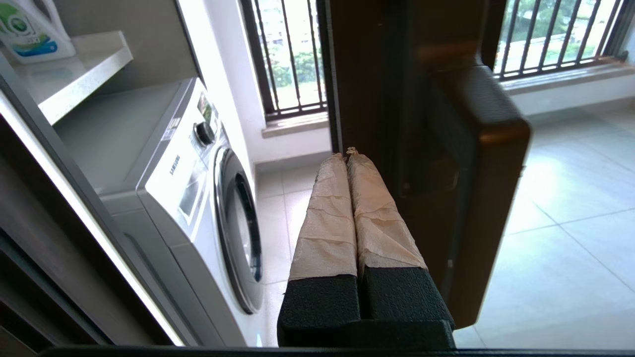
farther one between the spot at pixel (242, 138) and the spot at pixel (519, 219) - the spot at pixel (242, 138)
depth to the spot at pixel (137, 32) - 97.3 cm
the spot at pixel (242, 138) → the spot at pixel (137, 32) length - 95.2 cm
